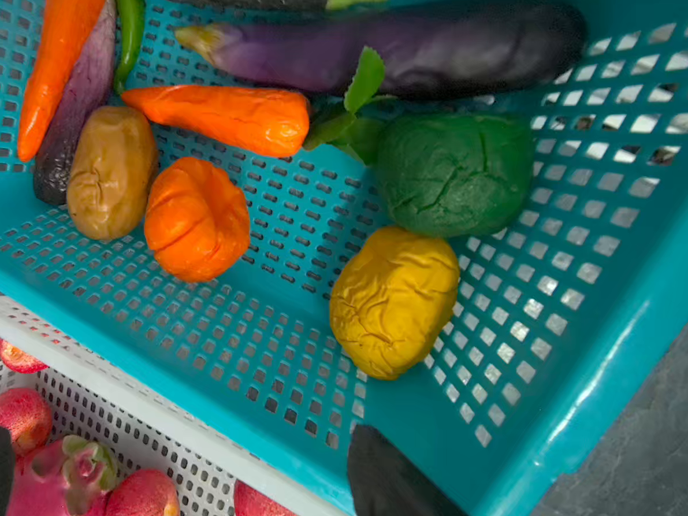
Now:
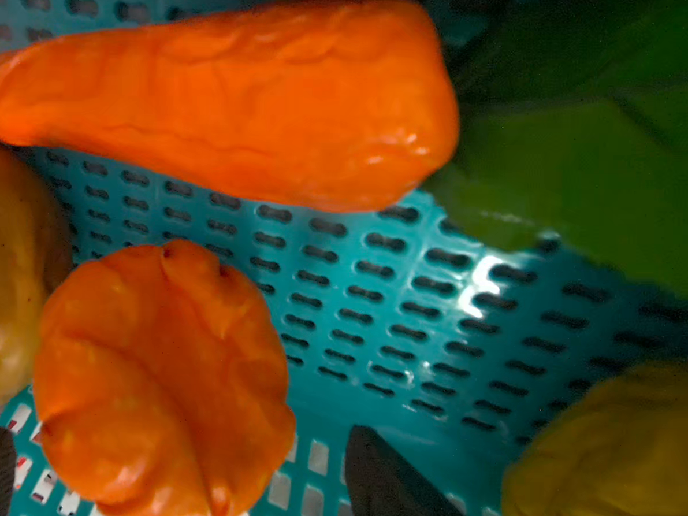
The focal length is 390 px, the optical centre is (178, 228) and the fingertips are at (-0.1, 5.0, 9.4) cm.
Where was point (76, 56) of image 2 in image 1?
[199, 90]
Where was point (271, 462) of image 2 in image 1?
[239, 239]
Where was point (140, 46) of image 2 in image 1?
[223, 90]
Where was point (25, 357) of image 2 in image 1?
[130, 208]
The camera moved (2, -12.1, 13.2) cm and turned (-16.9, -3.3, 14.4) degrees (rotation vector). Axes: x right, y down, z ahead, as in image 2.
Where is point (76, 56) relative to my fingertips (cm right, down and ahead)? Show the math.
In image 1: (199, 90)
Lens distortion: small, but non-square pixels can throw off triangulation
Depth by eye ≈ 8.7 cm
Right of the camera ≈ -2.3 cm
Down from the camera ≈ -3.6 cm
Offset = (right, down, depth) − fingertips = (-2.3, -3.6, 8.7) − (-0.1, 5.0, 9.4) = (-2.2, -8.6, -0.7) cm
Between the fingers? no
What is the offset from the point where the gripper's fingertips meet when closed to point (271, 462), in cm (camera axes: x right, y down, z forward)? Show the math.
In image 1: (239, 239)
Lens distortion: small
Corrected for the turn = (239, 239) rotated by (16.9, 3.3, -14.4) degrees = (251, 102)
Parallax in y = 102 − 462 = -360 px
Pixels from centre = 102 − 228 = -126 px
Depth = (focal length × move down − pixels from centre × move ahead) ÷ parallax = (390 × (-12.1) − (-126) × 13.2) ÷ (-360) = (-4719 − (-1663.2)) ÷ (-360) = -3055.8 ÷ (-360) = 8.5 cm
Right of the camera ≈ 2.0 cm
Down from the camera ≈ 4.8 cm
Offset = (right, down, depth) − fingertips = (2.0, 4.8, 8.5) − (-0.1, 5.0, 9.4) = (2.1, -0.2, -0.9) cm
Between the fingers? maybe
